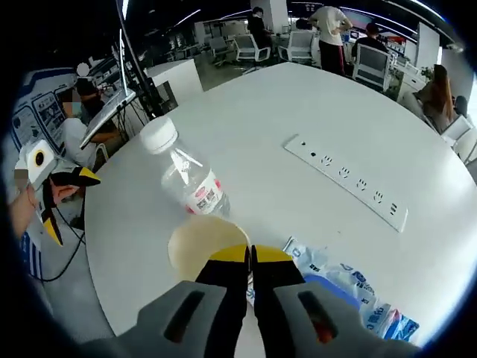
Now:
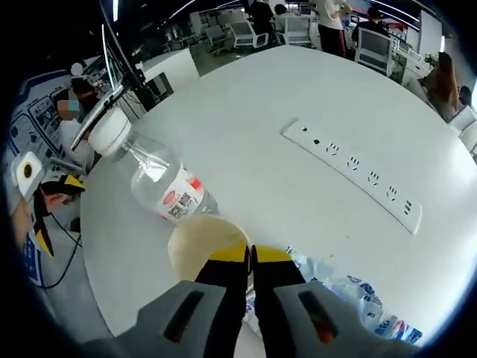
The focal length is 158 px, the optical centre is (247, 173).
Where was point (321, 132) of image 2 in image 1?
[318, 145]
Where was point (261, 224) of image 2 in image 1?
[267, 221]
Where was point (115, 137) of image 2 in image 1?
[169, 138]
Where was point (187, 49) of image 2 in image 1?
[191, 60]
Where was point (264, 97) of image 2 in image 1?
[268, 113]
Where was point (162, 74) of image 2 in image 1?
[166, 82]
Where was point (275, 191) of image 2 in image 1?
[278, 194]
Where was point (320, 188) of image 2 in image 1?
[316, 192]
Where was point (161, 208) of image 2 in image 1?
[191, 200]
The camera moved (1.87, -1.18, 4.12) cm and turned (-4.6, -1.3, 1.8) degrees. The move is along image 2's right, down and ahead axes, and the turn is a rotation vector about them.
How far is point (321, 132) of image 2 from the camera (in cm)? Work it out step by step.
Match in image 1: (318, 145)
Lens distortion: too large to triangulate
Depth ≈ 25.4 cm
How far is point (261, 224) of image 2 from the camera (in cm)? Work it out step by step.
Match in image 1: (267, 221)
Lens distortion: small
With the camera's turn undone = (267, 221) rotated by (4.6, 1.3, -1.8) degrees = (271, 207)
Disparity in y = 207 - 224 = -17 px
Pixels from centre = 207 - 173 = 34 px
Depth = (focal length * move down - pixels from centre * move ahead) / disparity = (158 * (-1.18) - 34 * 4.12) / (-17) = (-186.44 - 140.08) / (-17) = -326.52 / (-17) = 19.2 cm
